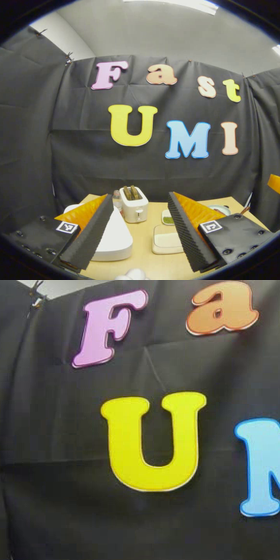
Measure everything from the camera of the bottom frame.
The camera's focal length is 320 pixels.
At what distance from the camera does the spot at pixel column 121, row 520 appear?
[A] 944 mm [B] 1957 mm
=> [A] 944 mm
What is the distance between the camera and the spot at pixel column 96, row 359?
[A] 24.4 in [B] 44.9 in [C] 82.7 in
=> [B] 44.9 in
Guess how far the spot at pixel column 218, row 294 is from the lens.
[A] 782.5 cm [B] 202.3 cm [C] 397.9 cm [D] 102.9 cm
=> [D] 102.9 cm
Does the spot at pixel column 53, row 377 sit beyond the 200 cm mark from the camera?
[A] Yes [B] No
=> [B] No
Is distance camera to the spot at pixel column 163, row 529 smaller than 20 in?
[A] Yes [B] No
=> [B] No
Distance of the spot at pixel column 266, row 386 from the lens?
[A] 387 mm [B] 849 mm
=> [B] 849 mm
